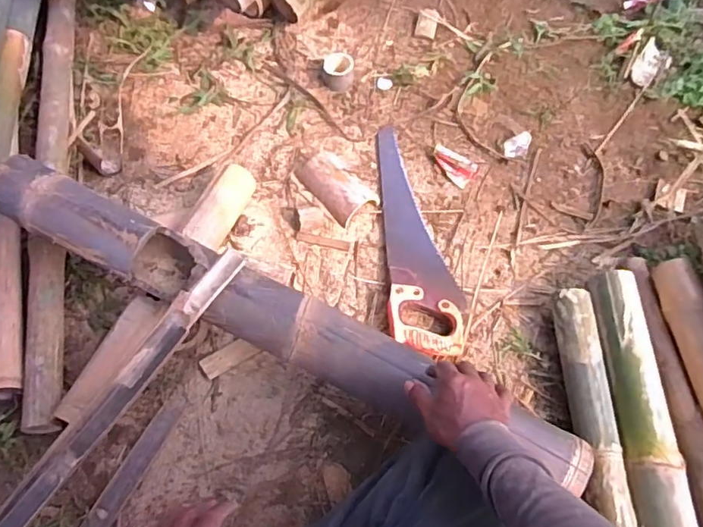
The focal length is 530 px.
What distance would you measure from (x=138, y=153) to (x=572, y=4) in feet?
3.215

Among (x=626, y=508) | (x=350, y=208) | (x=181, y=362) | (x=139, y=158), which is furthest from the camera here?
(x=139, y=158)

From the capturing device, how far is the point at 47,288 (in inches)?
31.40

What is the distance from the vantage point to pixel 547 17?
4.031 feet

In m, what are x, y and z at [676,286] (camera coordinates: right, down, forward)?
(0.481, 0.038, 0.835)

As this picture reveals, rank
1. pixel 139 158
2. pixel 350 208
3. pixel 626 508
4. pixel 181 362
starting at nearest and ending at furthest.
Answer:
pixel 626 508 → pixel 181 362 → pixel 350 208 → pixel 139 158

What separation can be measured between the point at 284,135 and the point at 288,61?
0.192 metres

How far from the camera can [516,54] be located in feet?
3.856

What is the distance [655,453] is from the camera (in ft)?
2.380

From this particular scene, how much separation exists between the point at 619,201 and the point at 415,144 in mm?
377

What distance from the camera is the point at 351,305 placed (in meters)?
0.878

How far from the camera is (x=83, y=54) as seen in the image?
112.6cm

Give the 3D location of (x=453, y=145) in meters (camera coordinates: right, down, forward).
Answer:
(0.188, -0.219, 1.053)

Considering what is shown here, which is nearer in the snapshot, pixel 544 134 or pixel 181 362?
pixel 181 362

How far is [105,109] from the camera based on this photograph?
1.071 m

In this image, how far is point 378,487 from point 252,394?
0.258 metres

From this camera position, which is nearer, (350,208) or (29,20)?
(350,208)

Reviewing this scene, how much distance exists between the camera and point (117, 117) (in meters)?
1.067

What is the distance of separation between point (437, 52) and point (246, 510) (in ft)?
3.171

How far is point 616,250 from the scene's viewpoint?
93.7cm

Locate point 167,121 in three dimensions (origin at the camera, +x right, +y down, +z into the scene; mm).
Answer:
(-372, -280, 1071)

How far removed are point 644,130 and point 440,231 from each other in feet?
1.529

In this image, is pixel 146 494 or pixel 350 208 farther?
pixel 350 208
